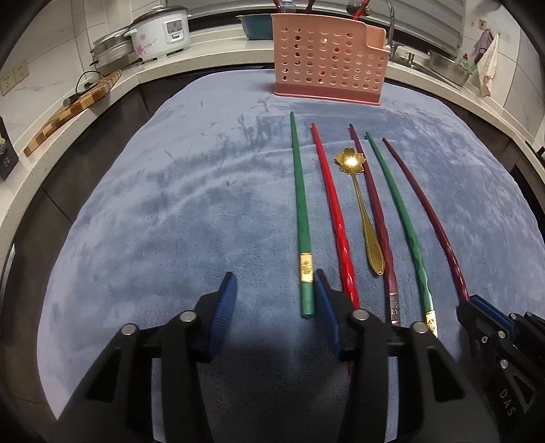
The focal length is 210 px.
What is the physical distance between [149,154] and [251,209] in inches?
6.34

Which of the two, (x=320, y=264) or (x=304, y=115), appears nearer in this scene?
(x=320, y=264)

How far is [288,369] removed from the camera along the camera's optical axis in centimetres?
9.1

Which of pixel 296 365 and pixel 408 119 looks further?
pixel 408 119

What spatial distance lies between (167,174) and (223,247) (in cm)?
10.3

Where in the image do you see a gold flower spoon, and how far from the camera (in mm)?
(360, 207), 153 mm

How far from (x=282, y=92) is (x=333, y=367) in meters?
0.354

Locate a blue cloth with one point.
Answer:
(169, 205)

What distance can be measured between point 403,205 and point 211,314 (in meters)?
0.161

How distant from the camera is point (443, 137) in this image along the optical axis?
224mm

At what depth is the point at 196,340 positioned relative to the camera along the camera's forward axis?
2.54 inches

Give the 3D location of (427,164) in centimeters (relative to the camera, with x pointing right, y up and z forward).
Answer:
(17.6, 6.5, 18.5)

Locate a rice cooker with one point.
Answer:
[159, 34]

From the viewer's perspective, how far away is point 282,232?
0.141m

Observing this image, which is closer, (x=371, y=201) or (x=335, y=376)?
(x=335, y=376)

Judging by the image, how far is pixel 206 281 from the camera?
12.0 centimetres

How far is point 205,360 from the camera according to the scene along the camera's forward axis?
0.203 ft

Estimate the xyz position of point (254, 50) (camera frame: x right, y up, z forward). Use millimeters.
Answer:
(-46, 427, 394)

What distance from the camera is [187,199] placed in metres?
0.160

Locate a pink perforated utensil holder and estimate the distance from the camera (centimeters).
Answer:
(327, 65), 24.1 centimeters

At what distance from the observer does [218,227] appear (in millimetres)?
143
